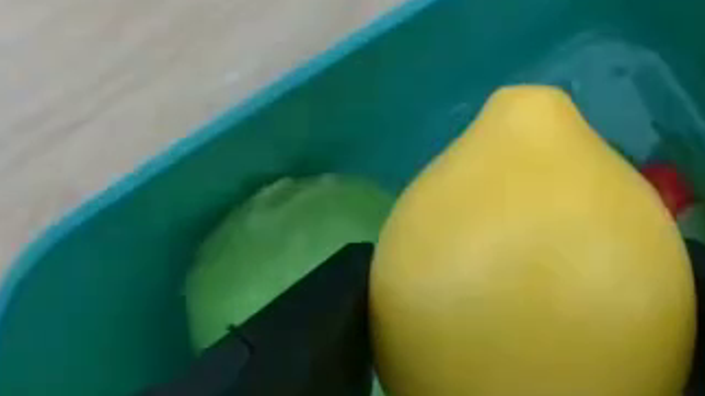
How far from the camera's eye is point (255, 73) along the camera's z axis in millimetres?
168

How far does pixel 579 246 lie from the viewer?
76 mm

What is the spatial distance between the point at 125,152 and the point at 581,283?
12.4cm

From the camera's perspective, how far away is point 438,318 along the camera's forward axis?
0.260ft

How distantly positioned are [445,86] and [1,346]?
8.8 cm

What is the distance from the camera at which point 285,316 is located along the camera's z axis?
0.265 ft

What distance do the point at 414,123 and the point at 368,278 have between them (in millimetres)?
68

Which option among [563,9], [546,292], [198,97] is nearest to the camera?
[546,292]

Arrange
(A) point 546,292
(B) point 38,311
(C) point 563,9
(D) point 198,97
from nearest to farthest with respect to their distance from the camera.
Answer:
(A) point 546,292 < (B) point 38,311 < (C) point 563,9 < (D) point 198,97

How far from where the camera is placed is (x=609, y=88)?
155 millimetres

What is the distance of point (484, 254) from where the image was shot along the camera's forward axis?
3.05 inches

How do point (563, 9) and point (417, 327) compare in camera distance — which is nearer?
point (417, 327)

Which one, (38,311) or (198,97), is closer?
(38,311)

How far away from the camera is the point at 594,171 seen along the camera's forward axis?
0.265 ft

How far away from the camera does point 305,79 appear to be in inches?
4.23

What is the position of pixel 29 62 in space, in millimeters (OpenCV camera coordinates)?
(-74, -32, 173)

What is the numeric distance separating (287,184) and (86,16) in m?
0.073

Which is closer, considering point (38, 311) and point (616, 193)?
point (616, 193)

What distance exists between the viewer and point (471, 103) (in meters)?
0.159

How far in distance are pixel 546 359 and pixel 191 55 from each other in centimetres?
12.1

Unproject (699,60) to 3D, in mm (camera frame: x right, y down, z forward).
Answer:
(76, -30, 145)

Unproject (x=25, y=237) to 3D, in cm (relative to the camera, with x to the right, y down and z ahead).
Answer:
(-7.4, 0.9, 17.4)

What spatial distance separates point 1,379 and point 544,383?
0.260 ft
